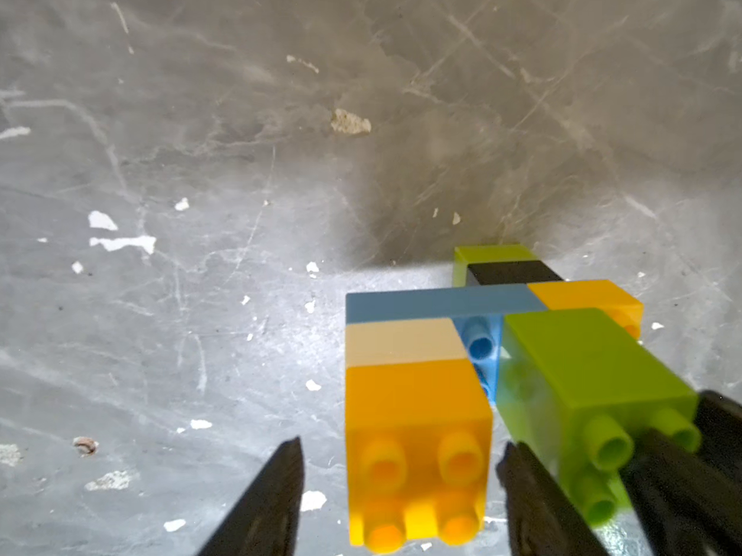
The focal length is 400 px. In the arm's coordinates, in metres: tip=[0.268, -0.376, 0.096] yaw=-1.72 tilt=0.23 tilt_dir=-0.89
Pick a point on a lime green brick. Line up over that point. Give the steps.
Lime green brick: pixel (490, 253)
Spot straight below the gripper: (396, 467)
Gap right in the picture ≈ 0.053 m
Gap up in the picture ≈ 0.023 m
Picture right, in the arm's axes = (cos(yaw), sin(yaw)) = (cos(-1.72), sin(-1.72)) = (-0.149, -0.989)
Picture up, in the arm's axes = (-sin(yaw), cos(yaw)) = (0.989, -0.149)
Move = gap right × picture right + gap up × picture up = 0.053 × (-0.149, -0.989) + 0.023 × (0.989, -0.149) = (0.015, -0.056) m
Target = tip + move = (0.268, -0.376) + (0.015, -0.056) = (0.283, -0.432) m
Length of the move = √(0.015² + (-0.056)²) = 0.058 m
Lined up already (within 0.02 m)? 0.058 ≥ 0.02, so no
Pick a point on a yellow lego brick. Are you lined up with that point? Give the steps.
Yellow lego brick: pixel (419, 415)
Spot straight below the gripper: (396, 467)
Gap right in the picture ≈ 0.005 m
Gap up in the picture ≈ 0.016 m
Picture right, in the arm's axes = (cos(yaw), sin(yaw)) = (cos(-1.72), sin(-1.72)) = (-0.149, -0.989)
Picture up, in the arm's axes = (-sin(yaw), cos(yaw)) = (0.989, -0.149)
Move = gap right × picture right + gap up × picture up = 0.005 × (-0.149, -0.989) + 0.016 × (0.989, -0.149) = (0.015, -0.007) m
Target = tip + move = (0.268, -0.376) + (0.015, -0.007) = (0.283, -0.383) m
Length of the move = √(0.015² + (-0.007)²) = 0.017 m
Lined up (within 0.02 m)? 0.017 < 0.02, so yes
